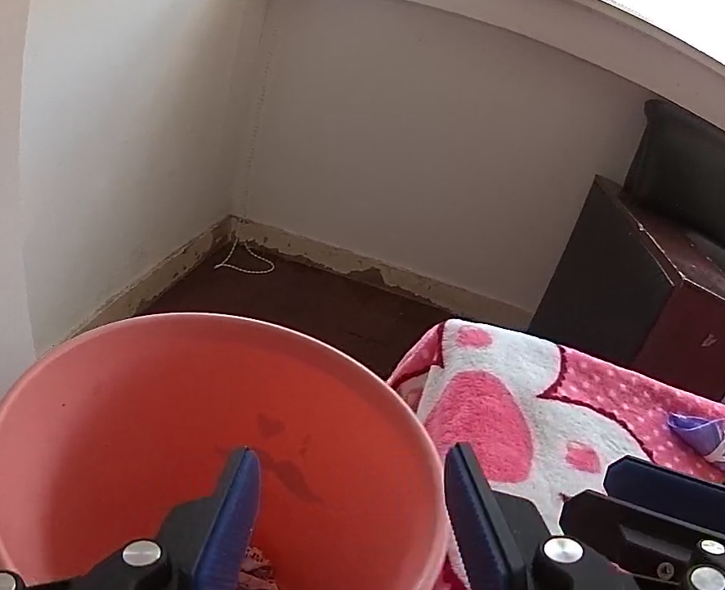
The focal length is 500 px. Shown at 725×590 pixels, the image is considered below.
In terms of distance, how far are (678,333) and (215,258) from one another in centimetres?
120.6

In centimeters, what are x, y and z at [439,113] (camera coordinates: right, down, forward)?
(20.1, -47.9, 126.0)

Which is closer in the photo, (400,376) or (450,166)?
(400,376)

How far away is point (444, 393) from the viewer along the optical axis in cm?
36.3

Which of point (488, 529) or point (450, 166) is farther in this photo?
point (450, 166)

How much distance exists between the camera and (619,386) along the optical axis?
402 millimetres

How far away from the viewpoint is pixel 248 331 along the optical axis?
30.8cm

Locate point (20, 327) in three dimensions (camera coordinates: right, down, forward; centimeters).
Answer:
(-35.8, 2.8, 44.1)

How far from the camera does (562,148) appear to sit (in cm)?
122.6

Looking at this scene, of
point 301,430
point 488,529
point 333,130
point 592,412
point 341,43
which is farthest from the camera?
point 333,130

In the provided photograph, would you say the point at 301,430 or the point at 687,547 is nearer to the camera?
the point at 687,547

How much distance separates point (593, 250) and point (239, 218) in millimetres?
1027

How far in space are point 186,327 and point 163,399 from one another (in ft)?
0.176

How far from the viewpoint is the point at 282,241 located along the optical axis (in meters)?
1.525

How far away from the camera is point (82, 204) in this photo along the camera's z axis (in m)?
0.816

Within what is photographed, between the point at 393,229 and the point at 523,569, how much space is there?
4.592 ft

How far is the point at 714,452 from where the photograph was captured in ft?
1.133

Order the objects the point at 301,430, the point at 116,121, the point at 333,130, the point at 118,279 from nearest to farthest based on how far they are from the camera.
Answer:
1. the point at 301,430
2. the point at 116,121
3. the point at 118,279
4. the point at 333,130

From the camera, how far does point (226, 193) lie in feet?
4.722

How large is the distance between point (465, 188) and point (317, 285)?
0.497 metres

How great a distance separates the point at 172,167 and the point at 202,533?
1142mm

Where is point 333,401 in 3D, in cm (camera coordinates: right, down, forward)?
(-1.8, 6.6, 30.8)

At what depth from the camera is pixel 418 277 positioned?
1.494 meters
